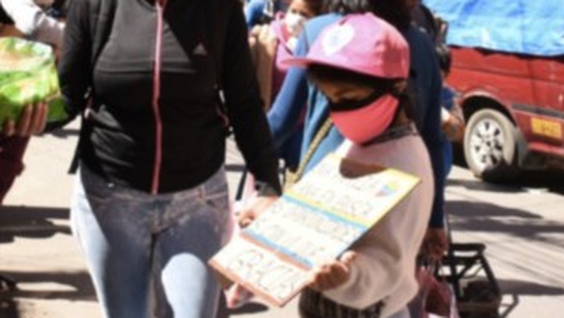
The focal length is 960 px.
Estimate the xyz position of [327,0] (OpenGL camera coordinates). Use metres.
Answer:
(0.16, 0.57, -3.44)

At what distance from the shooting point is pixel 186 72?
283 centimetres

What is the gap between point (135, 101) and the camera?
9.23ft

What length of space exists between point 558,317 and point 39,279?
2989mm

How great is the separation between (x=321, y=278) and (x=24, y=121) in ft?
3.67

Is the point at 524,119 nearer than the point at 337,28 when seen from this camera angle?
No

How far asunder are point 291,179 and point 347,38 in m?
1.55

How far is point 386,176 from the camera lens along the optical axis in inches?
92.7

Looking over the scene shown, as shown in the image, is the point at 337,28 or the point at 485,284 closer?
the point at 337,28

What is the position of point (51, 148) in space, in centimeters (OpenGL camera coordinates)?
(-240, 10, -988)

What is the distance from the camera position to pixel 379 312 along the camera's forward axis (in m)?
2.51

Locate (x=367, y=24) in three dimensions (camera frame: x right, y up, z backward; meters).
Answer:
(0.23, 0.35, -2.52)

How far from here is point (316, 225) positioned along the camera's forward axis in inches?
93.2

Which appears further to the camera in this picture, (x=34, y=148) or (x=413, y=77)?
(x=34, y=148)

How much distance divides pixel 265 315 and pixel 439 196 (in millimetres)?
1975

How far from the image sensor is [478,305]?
464 centimetres

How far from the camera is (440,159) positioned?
3.72 meters

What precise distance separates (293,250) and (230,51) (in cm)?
92

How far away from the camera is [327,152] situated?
2.96 metres

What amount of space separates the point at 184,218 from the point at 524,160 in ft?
23.3

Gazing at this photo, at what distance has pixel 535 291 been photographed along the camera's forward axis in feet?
20.3

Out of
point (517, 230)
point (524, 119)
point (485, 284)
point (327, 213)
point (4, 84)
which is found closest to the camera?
point (327, 213)

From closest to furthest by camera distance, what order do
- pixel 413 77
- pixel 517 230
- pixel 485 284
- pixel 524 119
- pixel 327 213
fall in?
1. pixel 327 213
2. pixel 413 77
3. pixel 485 284
4. pixel 517 230
5. pixel 524 119
